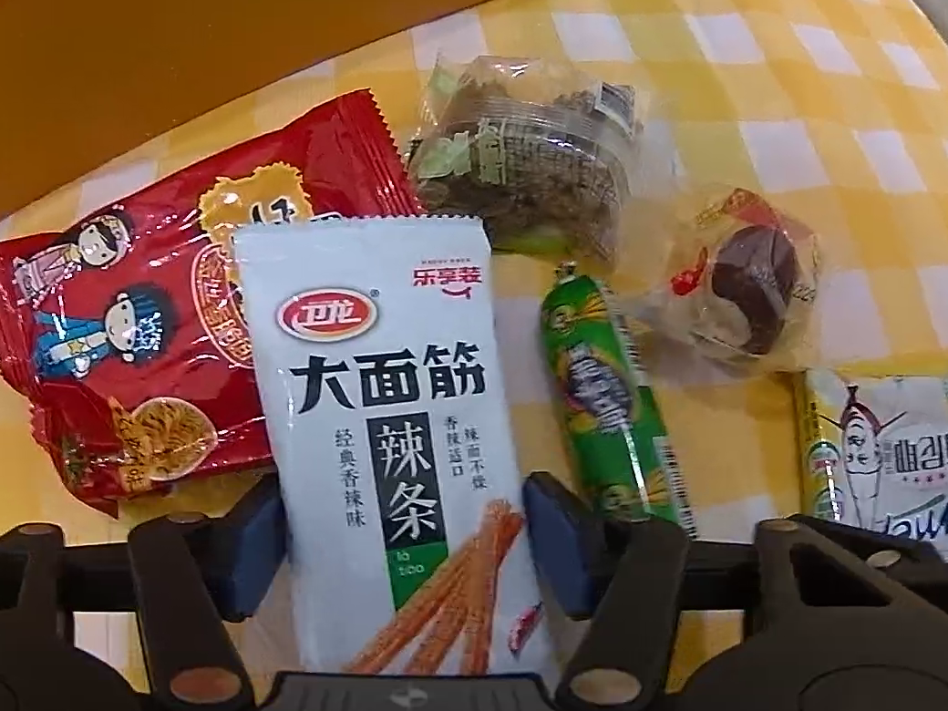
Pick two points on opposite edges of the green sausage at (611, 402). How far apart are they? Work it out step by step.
Actual span ≈ 2.2 cm
Edges: (561, 420), (648, 390)
Span in pixels = √((648 - 561)² + (420 - 390)²) = 92 px
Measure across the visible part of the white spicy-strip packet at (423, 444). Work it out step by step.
Actual span ≈ 4.8 cm
Edges: (277, 466), (511, 431)
Span in pixels = √((511 - 277)² + (466 - 431)²) = 237 px
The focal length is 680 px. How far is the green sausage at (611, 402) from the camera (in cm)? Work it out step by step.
Depth = focal length · actual span / span in pixels = 680 · 2.2 / 92 = 16.3 cm
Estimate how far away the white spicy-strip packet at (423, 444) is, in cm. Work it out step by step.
Depth = focal length · actual span / span in pixels = 680 · 4.8 / 237 = 13.8 cm
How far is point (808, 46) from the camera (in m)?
0.23
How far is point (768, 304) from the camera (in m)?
0.16
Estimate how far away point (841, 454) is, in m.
0.15
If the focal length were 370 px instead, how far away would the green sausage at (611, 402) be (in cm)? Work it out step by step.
Depth = focal length · actual span / span in pixels = 370 · 2.2 / 92 = 8.8 cm
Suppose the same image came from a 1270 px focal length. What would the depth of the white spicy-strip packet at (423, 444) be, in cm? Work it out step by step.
Depth = focal length · actual span / span in pixels = 1270 · 4.8 / 237 = 25.7 cm
